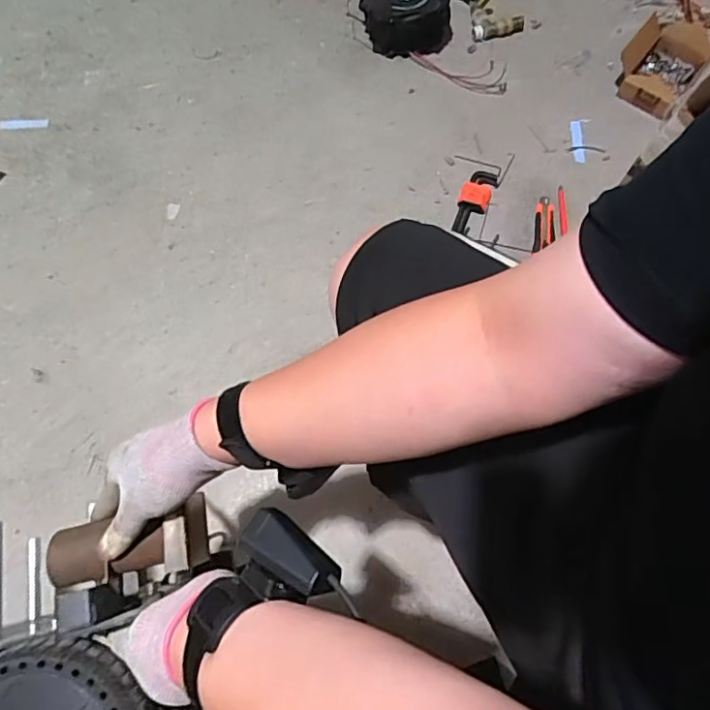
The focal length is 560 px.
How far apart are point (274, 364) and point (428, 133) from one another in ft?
1.752

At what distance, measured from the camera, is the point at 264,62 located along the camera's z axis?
3.570ft

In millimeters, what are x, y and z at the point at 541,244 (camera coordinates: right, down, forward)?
(341, -204, 980)

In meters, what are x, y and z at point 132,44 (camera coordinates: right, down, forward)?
(-0.451, -0.634, 1.081)

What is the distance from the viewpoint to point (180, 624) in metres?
0.393

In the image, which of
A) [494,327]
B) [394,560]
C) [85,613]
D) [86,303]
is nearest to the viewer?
[494,327]

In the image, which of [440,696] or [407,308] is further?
[407,308]

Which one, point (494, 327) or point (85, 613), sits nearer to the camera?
point (494, 327)

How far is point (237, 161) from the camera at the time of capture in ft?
3.412

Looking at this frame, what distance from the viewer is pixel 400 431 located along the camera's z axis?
1.220ft

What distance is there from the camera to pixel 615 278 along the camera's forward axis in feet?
0.906

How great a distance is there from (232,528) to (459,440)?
1.933 feet

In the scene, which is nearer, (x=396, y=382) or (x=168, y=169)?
(x=396, y=382)

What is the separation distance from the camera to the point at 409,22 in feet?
3.368

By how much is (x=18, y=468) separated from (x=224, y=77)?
0.789 m

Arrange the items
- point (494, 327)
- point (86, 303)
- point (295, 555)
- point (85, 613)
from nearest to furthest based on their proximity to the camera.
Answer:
point (494, 327), point (295, 555), point (85, 613), point (86, 303)

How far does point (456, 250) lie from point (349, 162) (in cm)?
65.6

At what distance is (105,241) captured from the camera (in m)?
0.992

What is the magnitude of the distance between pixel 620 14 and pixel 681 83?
22.5cm

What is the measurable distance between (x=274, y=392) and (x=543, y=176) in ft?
2.708

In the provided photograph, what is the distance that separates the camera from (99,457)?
894mm

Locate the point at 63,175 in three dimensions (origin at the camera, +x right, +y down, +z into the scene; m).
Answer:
(-0.541, -0.339, 1.029)

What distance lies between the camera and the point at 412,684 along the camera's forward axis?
0.277 metres
